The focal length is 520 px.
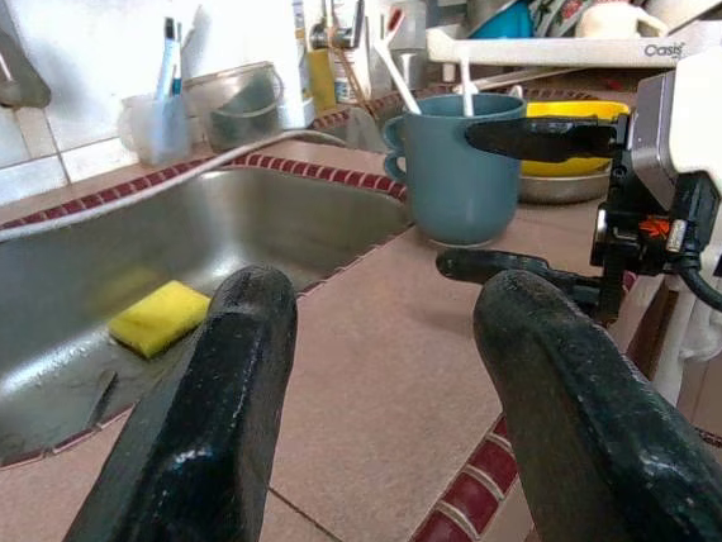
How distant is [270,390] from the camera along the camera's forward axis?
7.6 centimetres

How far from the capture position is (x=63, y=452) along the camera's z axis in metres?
0.224

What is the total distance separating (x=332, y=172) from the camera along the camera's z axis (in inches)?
21.88

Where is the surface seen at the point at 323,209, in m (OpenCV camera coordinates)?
(-0.043, -0.070, 0.574)

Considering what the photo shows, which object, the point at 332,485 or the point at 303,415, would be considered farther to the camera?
the point at 303,415

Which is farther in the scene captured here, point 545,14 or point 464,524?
point 545,14

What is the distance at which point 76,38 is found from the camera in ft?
1.802

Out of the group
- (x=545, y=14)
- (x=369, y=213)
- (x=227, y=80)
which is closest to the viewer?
(x=369, y=213)

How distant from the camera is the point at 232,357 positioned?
0.217 feet

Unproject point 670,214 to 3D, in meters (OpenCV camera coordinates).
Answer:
(0.108, -0.020, 0.179)

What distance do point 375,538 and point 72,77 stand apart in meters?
0.588

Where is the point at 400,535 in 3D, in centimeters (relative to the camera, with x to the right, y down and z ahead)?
(1.4, 9.3, 18.2)

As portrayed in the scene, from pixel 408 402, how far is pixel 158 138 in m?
0.495

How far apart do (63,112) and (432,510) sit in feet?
1.905

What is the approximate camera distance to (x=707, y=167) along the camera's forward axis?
17.3 centimetres

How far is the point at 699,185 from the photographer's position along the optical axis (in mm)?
175

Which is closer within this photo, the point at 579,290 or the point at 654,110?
the point at 654,110

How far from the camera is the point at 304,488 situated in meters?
0.201

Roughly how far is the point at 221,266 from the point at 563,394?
0.621m

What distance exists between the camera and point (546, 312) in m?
0.084

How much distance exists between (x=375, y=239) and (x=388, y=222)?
3.1 cm

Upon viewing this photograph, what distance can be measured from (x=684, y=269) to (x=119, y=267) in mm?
537

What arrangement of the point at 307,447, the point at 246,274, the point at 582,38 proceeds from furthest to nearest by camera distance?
the point at 582,38 → the point at 307,447 → the point at 246,274
